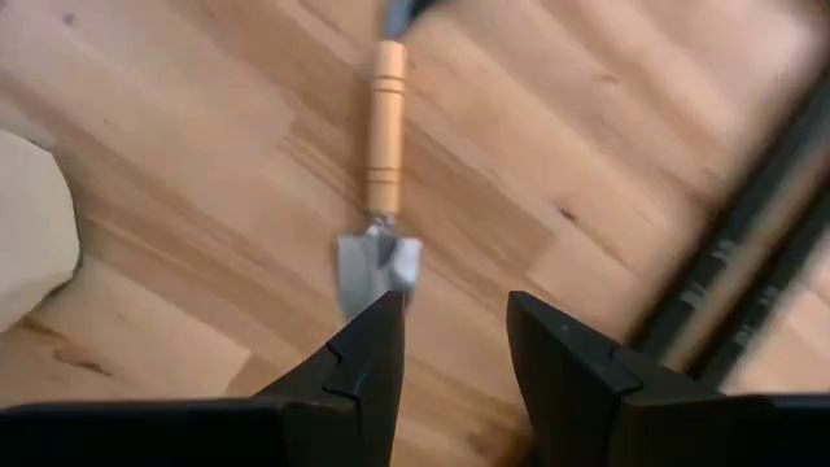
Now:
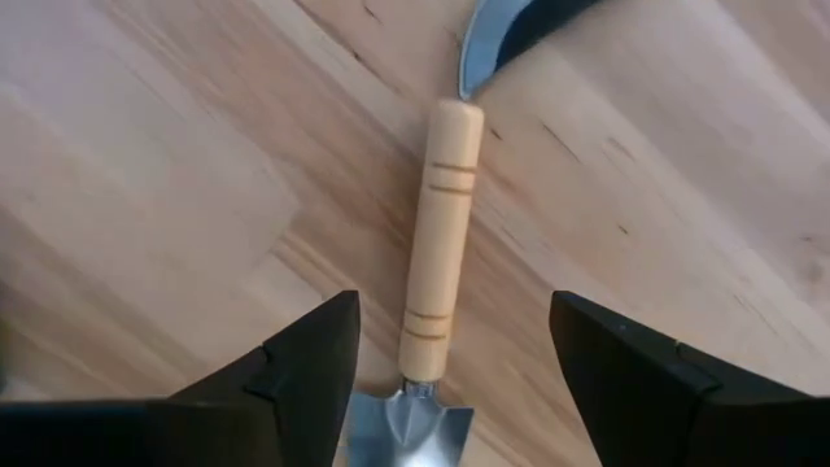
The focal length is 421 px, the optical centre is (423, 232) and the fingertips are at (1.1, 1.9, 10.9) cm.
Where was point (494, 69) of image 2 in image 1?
[406, 22]
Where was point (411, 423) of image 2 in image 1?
[379, 253]
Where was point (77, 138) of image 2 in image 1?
[139, 76]
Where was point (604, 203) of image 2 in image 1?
[481, 103]
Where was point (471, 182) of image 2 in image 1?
[402, 87]
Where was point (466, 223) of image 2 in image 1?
[402, 115]
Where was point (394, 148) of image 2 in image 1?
[351, 74]
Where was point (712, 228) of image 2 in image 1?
[543, 116]
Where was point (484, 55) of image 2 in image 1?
[398, 10]
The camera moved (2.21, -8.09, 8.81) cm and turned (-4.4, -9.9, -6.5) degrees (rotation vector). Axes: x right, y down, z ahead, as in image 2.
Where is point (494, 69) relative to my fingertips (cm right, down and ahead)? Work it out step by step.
Match in image 1: (406, 22)
Lens distortion: small
Corrected for the turn = (406, 22) rotated by (4.4, 9.9, 6.5) degrees = (507, -20)
Shift in y = -20 - 69 = -89 px
Pixels from centre = -20 - 232 = -252 px
Depth = (focal length * move down - pixels from centre * move ahead) / shift = (421 * (-8.09) - (-252) * 8.81) / (-89) = (-3405.89 - (-2220.12)) / (-89) = -1185.77 / (-89) = 13.3 cm
Right of the camera = (x - centre x) * depth / focal length = (494 - 423) * 13.3 / 421 = 2.2 cm
Down from the camera = (y - centre y) * depth / focal length = (69 - 232) * 13.3 / 421 = -5.1 cm
Offset = (right, down, depth) - fingertips = (2.2, -5.1, 13.3) - (1.1, 1.9, 10.9) = (1.1, -7.0, 2.4) cm
Between the fingers? no
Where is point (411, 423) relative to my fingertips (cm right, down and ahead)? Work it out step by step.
Match in image 1: (379, 253)
Lens distortion: small
Corrected for the turn = (379, 253) rotated by (4.4, 9.9, 6.5) degrees = (452, 220)
Shift in y = 220 - 423 = -203 px
Pixels from centre = 220 - 232 = -12 px
Depth = (focal length * move down - pixels from centre * move ahead) / shift = (421 * (-8.09) - (-12) * 8.81) / (-203) = (-3405.89 - (-105.72)) / (-203) = -3300.17 / (-203) = 16.3 cm
Right of the camera = (x - centre x) * depth / focal length = (411 - 423) * 16.3 / 421 = -0.5 cm
Down from the camera = (y - centre y) * depth / focal length = (423 - 232) * 16.3 / 421 = 7.4 cm
Offset = (right, down, depth) - fingertips = (-0.5, 7.4, 16.3) - (1.1, 1.9, 10.9) = (-1.6, 5.5, 5.4) cm
Between the fingers? no
